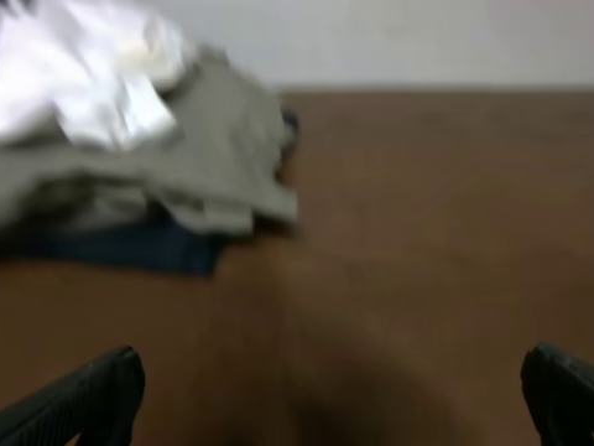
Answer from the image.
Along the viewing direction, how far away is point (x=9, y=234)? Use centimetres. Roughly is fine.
The depth is 31 centimetres.
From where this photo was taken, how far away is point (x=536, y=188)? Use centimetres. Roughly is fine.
The depth is 38 centimetres.
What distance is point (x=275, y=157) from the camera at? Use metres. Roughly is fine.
About 0.35 metres.
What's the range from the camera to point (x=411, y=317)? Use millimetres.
Roughly 270 millimetres.
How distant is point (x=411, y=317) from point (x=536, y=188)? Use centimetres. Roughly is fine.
My estimate is 22 centimetres.
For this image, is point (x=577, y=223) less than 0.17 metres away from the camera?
no
